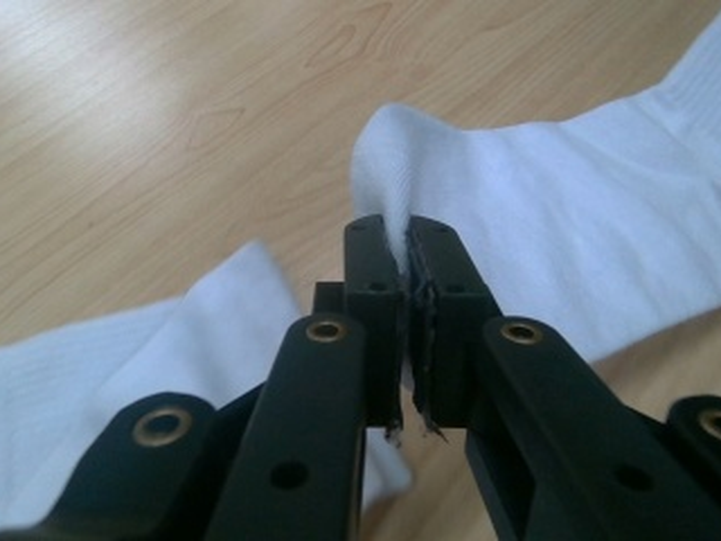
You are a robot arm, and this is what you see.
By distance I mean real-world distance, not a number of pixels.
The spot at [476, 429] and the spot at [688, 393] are 11.6 cm apart.
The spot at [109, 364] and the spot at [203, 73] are 14.1 cm apart.
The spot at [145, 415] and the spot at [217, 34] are 22.8 cm apart.
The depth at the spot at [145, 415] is 6.3 cm.
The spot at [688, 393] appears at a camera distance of 15.7 cm.
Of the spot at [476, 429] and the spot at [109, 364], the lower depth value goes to the spot at [476, 429].
